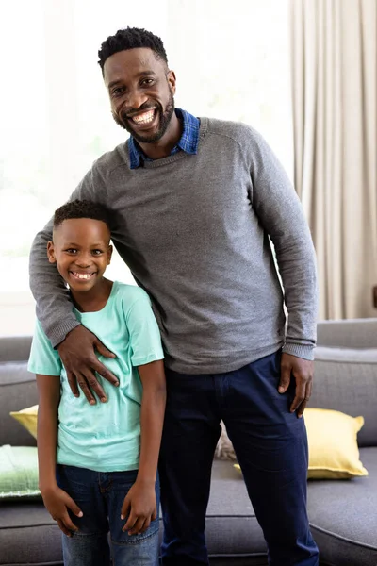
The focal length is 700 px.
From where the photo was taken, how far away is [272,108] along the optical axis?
3455 mm

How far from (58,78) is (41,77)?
0.34 ft

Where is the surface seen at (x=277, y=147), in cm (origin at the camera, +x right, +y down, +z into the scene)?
(44, -67, 346)

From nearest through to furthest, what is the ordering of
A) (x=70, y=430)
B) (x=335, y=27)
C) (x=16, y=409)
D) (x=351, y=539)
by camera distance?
(x=70, y=430)
(x=351, y=539)
(x=16, y=409)
(x=335, y=27)

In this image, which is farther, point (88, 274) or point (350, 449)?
point (350, 449)

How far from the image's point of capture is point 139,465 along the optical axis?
1.40 m

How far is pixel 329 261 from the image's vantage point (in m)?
3.29

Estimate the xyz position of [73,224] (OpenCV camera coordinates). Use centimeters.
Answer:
(-24, -12, 145)

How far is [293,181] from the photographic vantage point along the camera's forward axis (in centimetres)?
336

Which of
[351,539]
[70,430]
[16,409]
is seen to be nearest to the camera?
[70,430]

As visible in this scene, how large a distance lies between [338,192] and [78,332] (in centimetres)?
212

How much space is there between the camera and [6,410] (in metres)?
2.31

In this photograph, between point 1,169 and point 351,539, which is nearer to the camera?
point 351,539

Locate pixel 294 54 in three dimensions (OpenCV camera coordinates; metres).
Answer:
(0.49, -1.06, 3.25)

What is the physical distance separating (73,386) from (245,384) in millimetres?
358

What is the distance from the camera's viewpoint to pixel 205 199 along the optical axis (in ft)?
4.71

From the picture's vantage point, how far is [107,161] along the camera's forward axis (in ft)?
5.04

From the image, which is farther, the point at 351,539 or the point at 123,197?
the point at 351,539

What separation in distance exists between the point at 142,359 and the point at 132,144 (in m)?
0.46

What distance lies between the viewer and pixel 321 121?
128 inches

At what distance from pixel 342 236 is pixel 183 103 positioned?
1013 mm

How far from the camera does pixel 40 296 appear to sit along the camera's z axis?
5.00 ft

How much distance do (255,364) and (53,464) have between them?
0.47 meters
